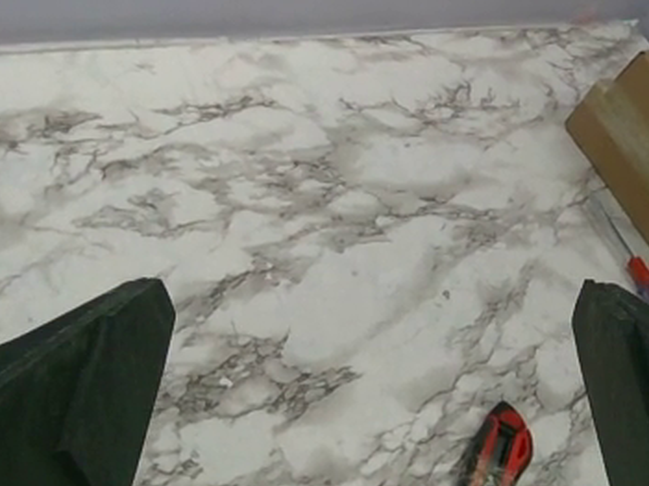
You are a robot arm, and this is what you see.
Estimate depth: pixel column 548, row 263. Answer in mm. Roughly 610 millimeters
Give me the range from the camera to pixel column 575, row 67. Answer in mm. Roughly 787 millimeters
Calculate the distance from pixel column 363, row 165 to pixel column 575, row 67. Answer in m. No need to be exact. Roughly 0.33 meters
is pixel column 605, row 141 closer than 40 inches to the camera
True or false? True
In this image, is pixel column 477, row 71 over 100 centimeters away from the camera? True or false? False
